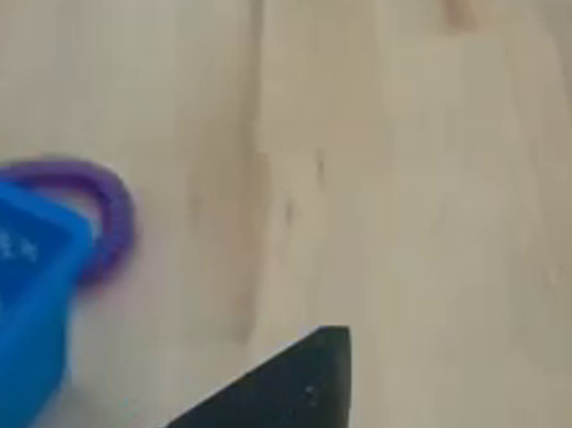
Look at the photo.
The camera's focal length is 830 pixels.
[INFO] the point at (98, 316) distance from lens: 246 millimeters
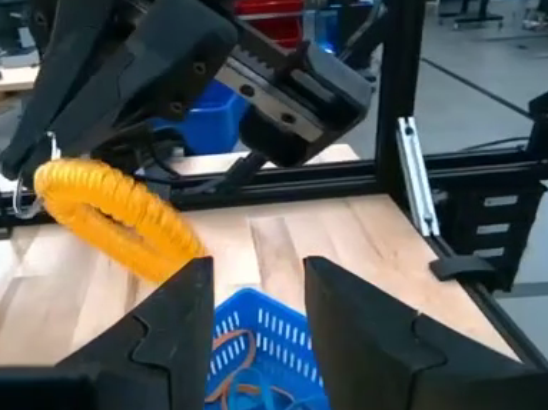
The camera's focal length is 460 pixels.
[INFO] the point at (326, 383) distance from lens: 94 millimeters
